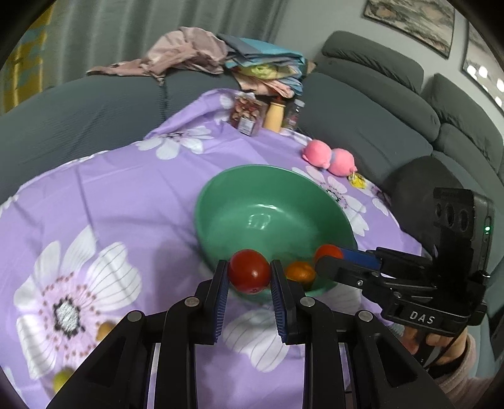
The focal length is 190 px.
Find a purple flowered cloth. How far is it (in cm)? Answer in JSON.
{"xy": [110, 195], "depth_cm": 28.0}
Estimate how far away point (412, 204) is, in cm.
47.3
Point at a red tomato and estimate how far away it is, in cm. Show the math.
Position in the image: (249, 271)
Opposite edges: (249, 249), (249, 293)
Span in pixels = 293 - 249 = 44 px
Actual span: about 2.7 cm
Depth = focal length * actual span / span in pixels = 190 * 2.7 / 44 = 11.7 cm
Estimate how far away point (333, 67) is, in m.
0.694
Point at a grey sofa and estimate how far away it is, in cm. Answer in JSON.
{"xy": [378, 104], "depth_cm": 61.6}
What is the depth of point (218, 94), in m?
0.518
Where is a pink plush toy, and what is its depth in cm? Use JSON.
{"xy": [328, 157], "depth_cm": 54.2}
